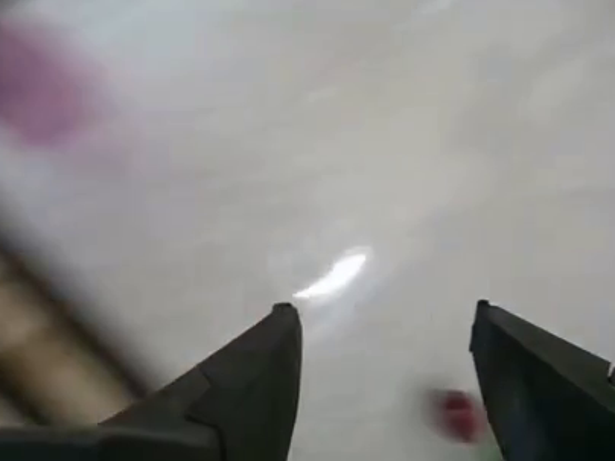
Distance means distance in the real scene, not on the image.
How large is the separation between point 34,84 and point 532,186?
37.9cm

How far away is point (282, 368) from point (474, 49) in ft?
1.263

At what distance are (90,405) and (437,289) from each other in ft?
0.849

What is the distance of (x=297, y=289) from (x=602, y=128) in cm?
30.7

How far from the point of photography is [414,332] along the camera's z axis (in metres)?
0.382

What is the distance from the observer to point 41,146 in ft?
1.098

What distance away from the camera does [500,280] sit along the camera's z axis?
397mm

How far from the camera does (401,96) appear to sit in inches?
15.14

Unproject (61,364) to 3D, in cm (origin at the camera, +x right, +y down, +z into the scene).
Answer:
(-15.5, 8.5, 32.2)

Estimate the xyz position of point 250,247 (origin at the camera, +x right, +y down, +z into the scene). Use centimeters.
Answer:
(-4.0, 1.2, 35.9)

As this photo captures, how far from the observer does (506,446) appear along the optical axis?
0.086 m

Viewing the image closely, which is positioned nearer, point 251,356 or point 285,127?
point 251,356

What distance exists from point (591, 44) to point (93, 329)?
46.5cm

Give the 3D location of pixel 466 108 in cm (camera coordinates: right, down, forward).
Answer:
(13.0, -9.9, 39.5)

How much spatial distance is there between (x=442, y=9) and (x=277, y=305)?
26.9 cm

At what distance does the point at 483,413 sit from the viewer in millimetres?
383

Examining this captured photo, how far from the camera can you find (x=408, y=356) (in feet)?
1.247

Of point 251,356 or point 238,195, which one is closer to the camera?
point 251,356

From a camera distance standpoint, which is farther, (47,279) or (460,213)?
(460,213)

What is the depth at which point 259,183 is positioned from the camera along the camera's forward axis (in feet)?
1.186

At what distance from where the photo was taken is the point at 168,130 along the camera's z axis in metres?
0.351

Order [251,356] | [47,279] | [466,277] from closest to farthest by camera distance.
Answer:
[251,356] < [47,279] < [466,277]

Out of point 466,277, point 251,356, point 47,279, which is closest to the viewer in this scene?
point 251,356
